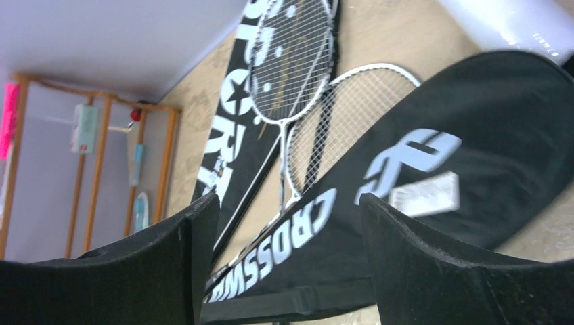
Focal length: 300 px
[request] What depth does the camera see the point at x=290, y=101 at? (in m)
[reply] approx. 0.496m
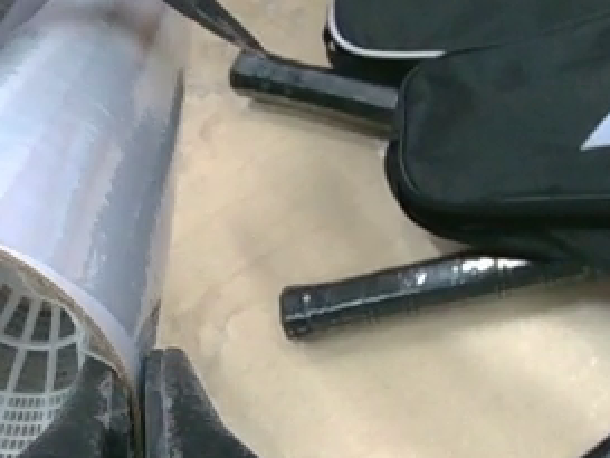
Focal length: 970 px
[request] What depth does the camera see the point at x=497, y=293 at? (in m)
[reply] approx. 0.493m
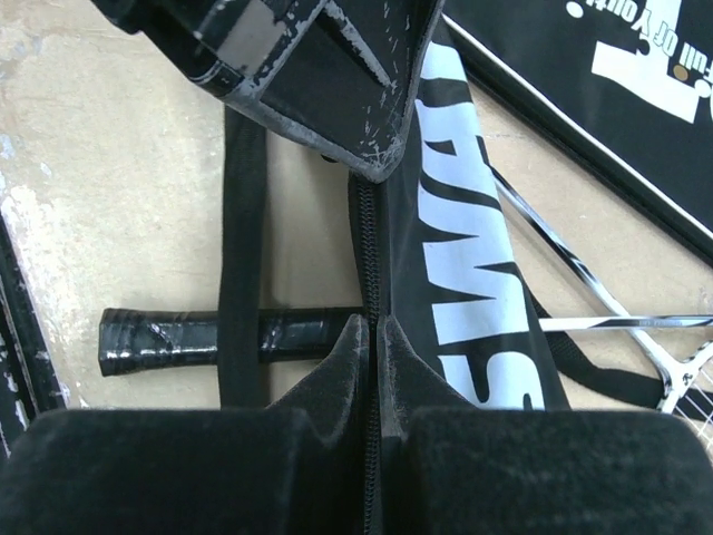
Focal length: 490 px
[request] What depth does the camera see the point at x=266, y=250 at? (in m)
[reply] approx. 0.249m
